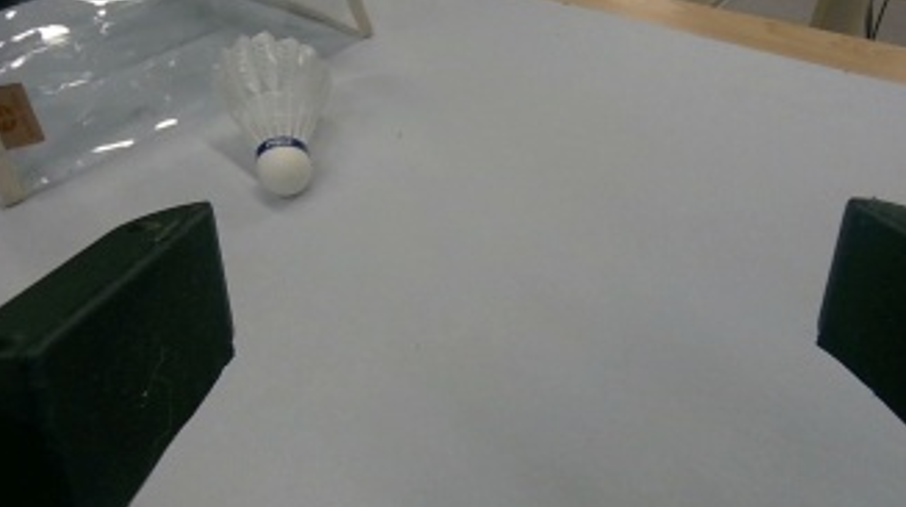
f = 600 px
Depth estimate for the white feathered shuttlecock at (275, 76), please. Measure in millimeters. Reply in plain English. Somewhere near 306 mm.
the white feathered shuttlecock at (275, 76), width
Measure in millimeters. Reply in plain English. Looks like 43 mm.
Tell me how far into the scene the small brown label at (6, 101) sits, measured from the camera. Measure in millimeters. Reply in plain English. Roughly 292 mm.
